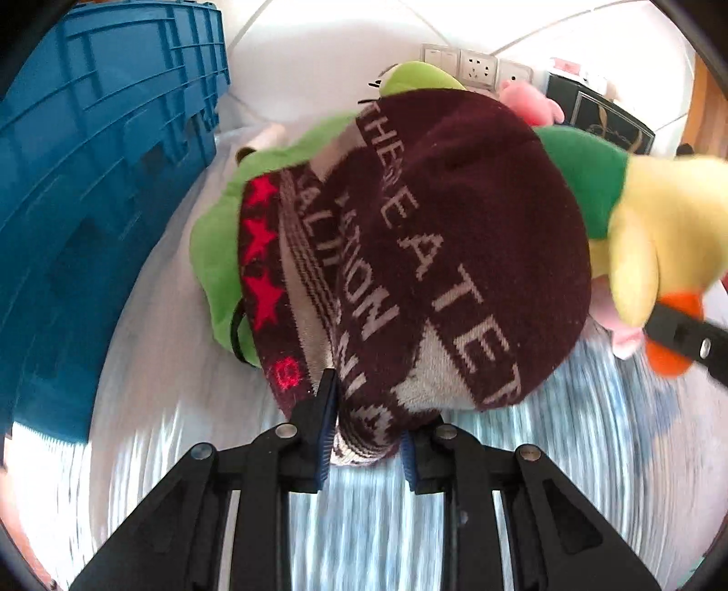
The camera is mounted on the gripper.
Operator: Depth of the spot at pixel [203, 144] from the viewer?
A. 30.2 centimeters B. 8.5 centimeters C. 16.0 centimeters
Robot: A.
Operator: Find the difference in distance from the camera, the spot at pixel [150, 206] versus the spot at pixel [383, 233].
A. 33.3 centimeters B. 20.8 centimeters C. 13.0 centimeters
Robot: C.
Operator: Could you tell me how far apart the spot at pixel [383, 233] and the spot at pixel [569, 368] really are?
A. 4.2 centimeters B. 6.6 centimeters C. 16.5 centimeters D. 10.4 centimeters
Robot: C.
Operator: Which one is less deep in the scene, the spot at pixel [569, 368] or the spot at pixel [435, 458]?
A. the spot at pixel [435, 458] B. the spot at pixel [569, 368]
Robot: A.
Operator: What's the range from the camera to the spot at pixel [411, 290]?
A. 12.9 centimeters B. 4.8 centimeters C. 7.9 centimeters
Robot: C.
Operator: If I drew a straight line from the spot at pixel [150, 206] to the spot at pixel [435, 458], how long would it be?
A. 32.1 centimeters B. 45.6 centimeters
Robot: A.
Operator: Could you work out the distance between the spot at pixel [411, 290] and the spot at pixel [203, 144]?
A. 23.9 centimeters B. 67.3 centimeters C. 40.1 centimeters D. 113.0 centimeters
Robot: C.
